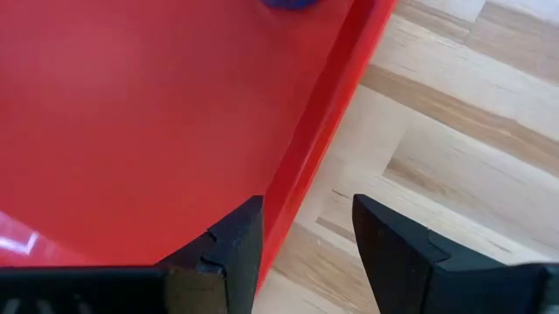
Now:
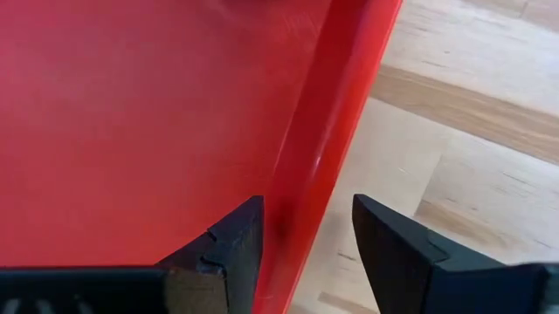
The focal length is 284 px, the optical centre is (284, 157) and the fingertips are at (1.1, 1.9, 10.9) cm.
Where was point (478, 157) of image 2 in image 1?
[432, 132]
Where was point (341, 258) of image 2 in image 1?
[334, 193]
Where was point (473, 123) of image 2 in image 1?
[430, 109]
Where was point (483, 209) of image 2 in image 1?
[433, 168]
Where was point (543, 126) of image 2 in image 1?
[477, 117]
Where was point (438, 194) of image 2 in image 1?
[403, 155]
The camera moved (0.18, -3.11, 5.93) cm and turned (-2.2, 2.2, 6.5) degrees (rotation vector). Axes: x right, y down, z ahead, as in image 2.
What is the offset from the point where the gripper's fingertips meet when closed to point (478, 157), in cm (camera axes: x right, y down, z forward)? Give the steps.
Same point in image 1: (432, 132)
Lens distortion: small
Without the rotation = (432, 132) rotated by (2.2, -2.2, -6.5) degrees = (415, 106)
Disparity in x = 415 - 478 = -63 px
Pixels from centre = 415 - 284 = 131 px
Depth = (focal length · move right - pixels from centre · move ahead) / disparity = (284 · 0.18 - 131 · 5.93) / (-63) = (51.12 - 776.83) / (-63) = -725.71 / (-63) = 11.5 cm
Right of the camera = (x - centre x) · depth / focal length = (478 - 284) · 11.5 / 284 = 7.9 cm
Down from the camera = (y - centre y) · depth / focal length = (157 - 157) · 11.5 / 284 = 0.0 cm
Offset = (right, down, depth) - fingertips = (7.9, 0.0, 11.5) - (1.1, 1.9, 10.9) = (6.8, -1.9, 0.6) cm
Between the fingers? no
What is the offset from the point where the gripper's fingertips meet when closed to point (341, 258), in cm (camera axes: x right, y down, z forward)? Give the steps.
Same point in image 1: (334, 193)
Lens distortion: small
Without the rotation = (334, 193) rotated by (2.2, -2.2, -6.5) degrees = (326, 177)
Disparity in y = 177 - 258 = -81 px
Pixels from centre = 177 - 157 = 20 px
Depth = (focal length · move down - pixels from centre · move ahead) / disparity = (284 · (-3.11) - 20 · 5.93) / (-81) = (-883.24 - 118.6) / (-81) = -1001.84 / (-81) = 12.4 cm
Right of the camera = (x - centre x) · depth / focal length = (341 - 284) · 12.4 / 284 = 2.5 cm
Down from the camera = (y - centre y) · depth / focal length = (258 - 157) · 12.4 / 284 = 4.4 cm
Offset = (right, down, depth) - fingertips = (2.5, 4.4, 12.4) - (1.1, 1.9, 10.9) = (1.4, 2.5, 1.5) cm
Between the fingers? no
